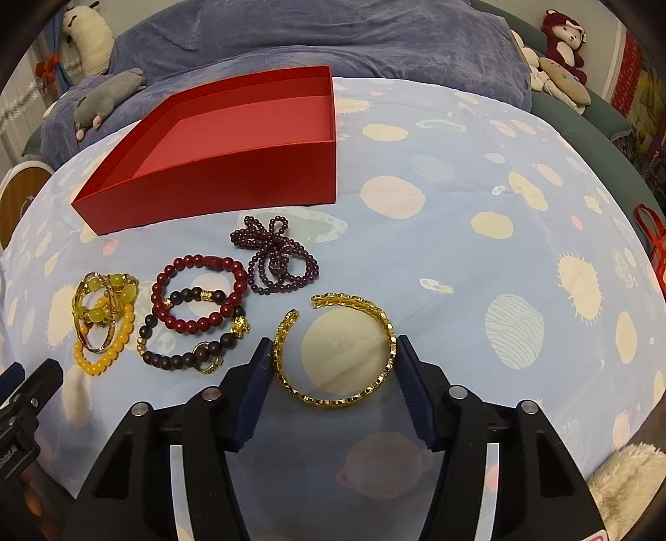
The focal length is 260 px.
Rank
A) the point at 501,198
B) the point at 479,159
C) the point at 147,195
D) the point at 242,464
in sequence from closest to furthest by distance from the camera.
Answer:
the point at 242,464 < the point at 147,195 < the point at 501,198 < the point at 479,159

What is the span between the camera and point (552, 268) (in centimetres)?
14.5

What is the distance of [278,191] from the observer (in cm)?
16.1

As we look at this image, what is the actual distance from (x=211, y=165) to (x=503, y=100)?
3.633ft

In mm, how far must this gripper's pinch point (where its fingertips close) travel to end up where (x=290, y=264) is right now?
58

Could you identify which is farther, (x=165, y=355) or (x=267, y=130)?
(x=267, y=130)

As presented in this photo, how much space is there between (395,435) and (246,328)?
90 millimetres

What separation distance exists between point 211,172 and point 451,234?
0.162m

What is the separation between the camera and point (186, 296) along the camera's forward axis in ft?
0.448

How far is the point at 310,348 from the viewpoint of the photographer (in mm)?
124

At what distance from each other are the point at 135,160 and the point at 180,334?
247 mm

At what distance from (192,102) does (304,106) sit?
0.576ft

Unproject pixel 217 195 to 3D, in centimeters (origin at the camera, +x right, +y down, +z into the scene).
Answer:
(-8.0, -5.8, 15.8)

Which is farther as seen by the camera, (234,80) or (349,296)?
(234,80)

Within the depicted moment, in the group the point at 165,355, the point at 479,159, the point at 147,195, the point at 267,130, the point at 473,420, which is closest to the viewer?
the point at 473,420

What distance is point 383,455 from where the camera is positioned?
9.5cm

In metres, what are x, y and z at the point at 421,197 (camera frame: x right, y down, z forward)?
(0.065, -0.063, 0.179)

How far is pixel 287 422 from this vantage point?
10.5 centimetres

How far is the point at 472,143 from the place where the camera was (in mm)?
232

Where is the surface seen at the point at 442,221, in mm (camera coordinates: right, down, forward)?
(76, -42, 166)

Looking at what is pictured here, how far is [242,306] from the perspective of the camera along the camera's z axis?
5.40 inches

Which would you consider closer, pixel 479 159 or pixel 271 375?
pixel 271 375

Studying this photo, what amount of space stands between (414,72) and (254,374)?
96.6 centimetres

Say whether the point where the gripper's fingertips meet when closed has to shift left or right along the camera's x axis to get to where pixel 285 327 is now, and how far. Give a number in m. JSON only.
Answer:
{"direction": "left", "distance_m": 0.026}

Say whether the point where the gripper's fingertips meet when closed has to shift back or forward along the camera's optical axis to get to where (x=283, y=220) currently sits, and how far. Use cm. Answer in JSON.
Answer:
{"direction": "forward", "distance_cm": 2.6}

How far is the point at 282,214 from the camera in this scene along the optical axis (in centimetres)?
17.0

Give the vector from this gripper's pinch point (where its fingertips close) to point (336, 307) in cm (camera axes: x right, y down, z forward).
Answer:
(0.0, -2.2, 0.6)
